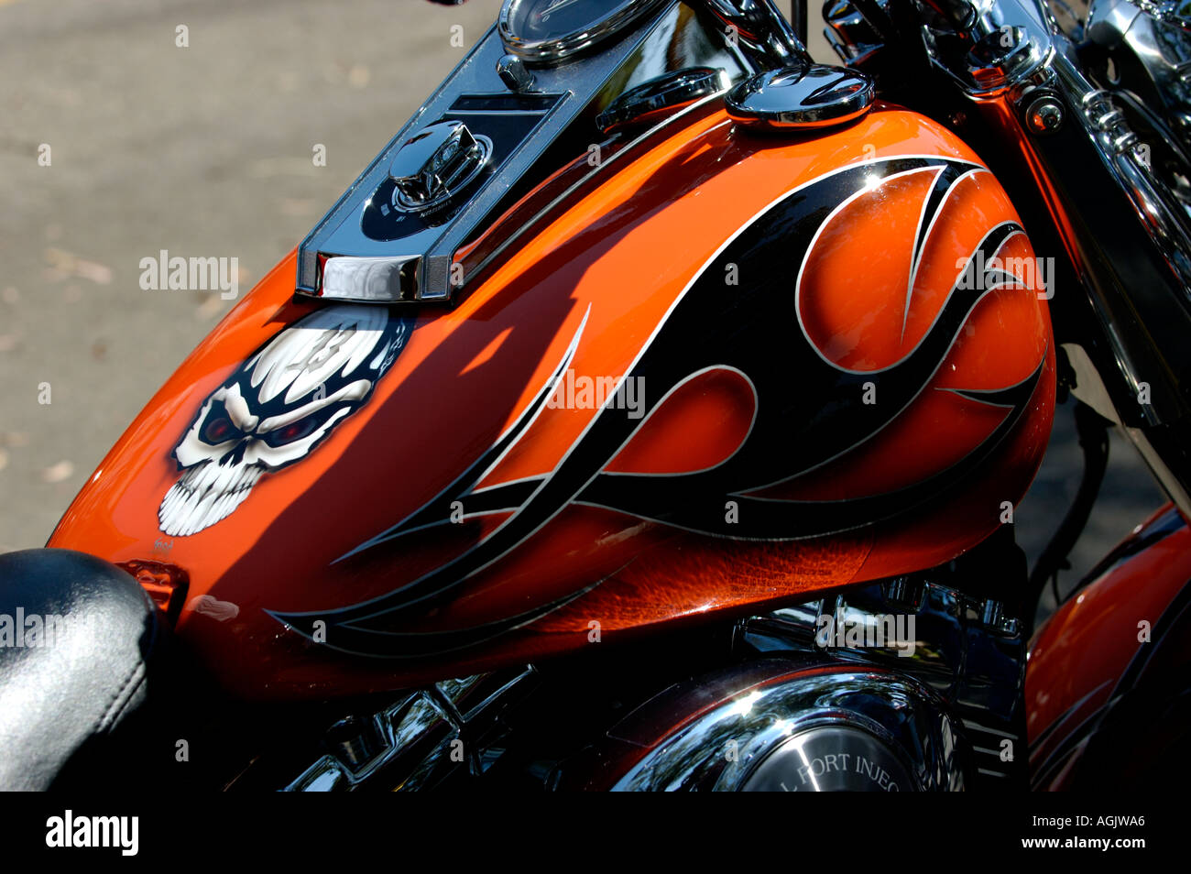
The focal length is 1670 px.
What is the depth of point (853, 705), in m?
0.919
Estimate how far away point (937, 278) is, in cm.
91.5
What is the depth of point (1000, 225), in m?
0.940
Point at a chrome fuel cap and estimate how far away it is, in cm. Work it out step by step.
Location: (801, 98)
Opposite edges: (726, 103), (876, 91)
Size in the image = √((876 − 726)² + (103 − 91)²) = 150 px
True size ≈ 8.4 cm
Distance = focal length × true size / size in the image = 1670 × 8.4 / 150 = 93.5 cm
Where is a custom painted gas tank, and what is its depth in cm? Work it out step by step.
Location: (599, 420)
Opposite edges: (56, 540), (1035, 290)
Size in the image = √((1035 − 56)² + (540 − 290)²) = 1010 px
True size ≈ 54.7 cm
Distance = focal length × true size / size in the image = 1670 × 54.7 / 1010 = 90.4 cm
